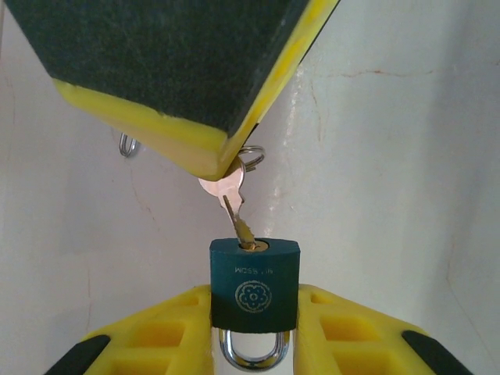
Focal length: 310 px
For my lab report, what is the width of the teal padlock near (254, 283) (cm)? About 2.3 cm, judging by the image.
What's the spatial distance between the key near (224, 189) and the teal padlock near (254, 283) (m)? Best guess: 0.027 m.
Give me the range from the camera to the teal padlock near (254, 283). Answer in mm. Maybe 77 mm.
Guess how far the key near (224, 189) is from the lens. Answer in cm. About 8.7 cm from the camera.
